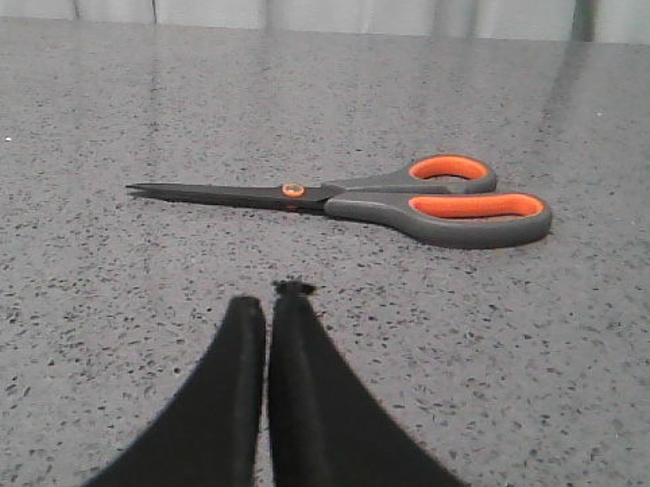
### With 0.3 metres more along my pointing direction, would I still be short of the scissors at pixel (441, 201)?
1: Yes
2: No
2: No

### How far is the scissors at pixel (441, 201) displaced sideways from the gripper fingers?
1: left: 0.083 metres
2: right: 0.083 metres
2: right: 0.083 metres

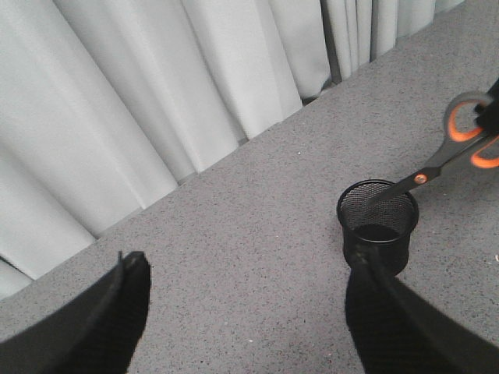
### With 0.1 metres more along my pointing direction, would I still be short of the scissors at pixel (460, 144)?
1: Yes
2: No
1: Yes

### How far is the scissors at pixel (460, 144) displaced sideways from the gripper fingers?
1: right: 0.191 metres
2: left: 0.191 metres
1: right: 0.191 metres

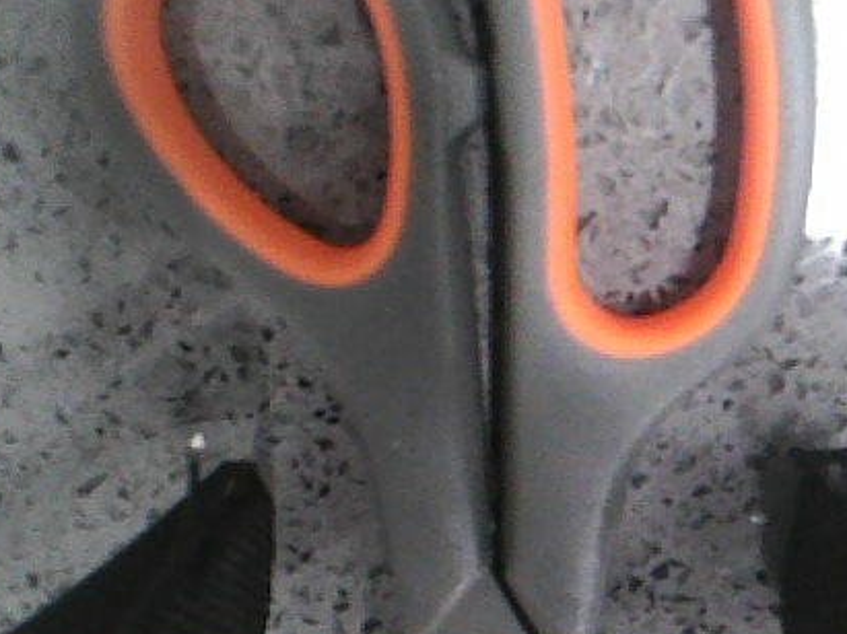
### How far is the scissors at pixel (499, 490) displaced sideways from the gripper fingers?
left: 0.004 metres

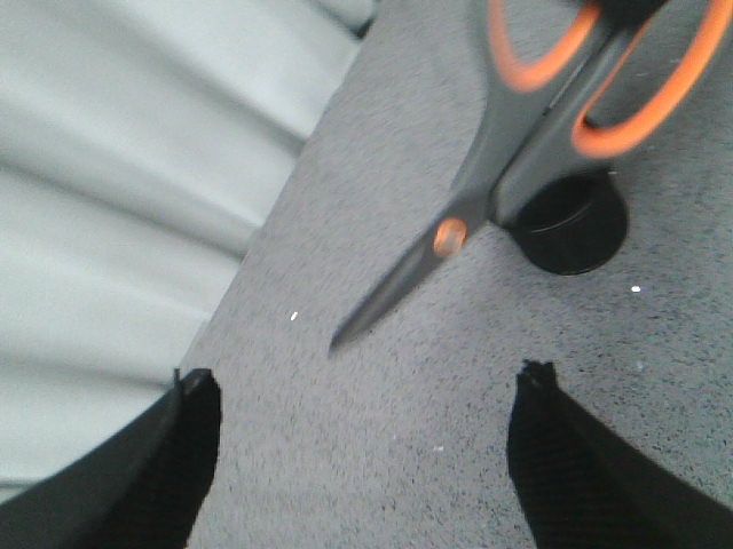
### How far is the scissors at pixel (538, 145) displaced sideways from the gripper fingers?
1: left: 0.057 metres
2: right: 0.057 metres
2: right: 0.057 metres

